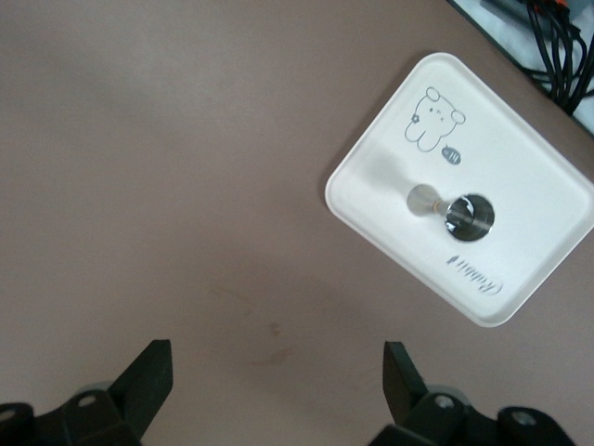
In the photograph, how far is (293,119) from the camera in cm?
41.0

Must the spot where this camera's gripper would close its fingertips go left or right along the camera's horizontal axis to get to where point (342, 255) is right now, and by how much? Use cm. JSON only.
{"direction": "right", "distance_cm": 6.4}

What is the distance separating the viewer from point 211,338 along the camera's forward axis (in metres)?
0.464

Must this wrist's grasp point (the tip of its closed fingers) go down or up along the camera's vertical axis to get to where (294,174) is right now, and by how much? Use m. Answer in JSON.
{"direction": "up", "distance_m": 0.124}

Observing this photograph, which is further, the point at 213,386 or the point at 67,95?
the point at 213,386

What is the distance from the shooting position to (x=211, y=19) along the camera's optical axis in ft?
1.250

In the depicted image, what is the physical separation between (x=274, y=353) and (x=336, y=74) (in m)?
0.354

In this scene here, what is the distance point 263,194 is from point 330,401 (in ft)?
0.991

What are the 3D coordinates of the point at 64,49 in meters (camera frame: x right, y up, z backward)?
(-0.250, 0.188, -0.378)

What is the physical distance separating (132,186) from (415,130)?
0.336m

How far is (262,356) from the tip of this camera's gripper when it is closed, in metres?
0.331

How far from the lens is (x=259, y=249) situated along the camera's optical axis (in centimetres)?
44.2

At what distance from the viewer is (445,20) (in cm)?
39.8

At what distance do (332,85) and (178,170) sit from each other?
0.201 m

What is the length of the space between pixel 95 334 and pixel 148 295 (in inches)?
3.44

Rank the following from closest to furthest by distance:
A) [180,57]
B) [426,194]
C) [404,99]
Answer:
[180,57]
[404,99]
[426,194]

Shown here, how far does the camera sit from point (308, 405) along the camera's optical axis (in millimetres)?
496

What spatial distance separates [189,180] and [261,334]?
0.701 feet

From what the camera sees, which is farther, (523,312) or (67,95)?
(523,312)

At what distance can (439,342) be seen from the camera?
0.487 meters

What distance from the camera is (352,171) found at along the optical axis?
42.6cm

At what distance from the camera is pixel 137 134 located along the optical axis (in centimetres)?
40.2

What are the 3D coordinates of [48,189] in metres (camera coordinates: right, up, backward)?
(-0.288, 0.043, -0.409)

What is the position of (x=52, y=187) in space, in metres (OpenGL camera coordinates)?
(-0.284, 0.045, -0.408)

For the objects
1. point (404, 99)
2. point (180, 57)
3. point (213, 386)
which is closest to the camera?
point (180, 57)

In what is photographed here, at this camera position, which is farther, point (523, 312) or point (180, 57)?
point (523, 312)

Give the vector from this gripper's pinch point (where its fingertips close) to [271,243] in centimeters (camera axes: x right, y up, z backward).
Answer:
(-2.4, 4.1, -27.7)
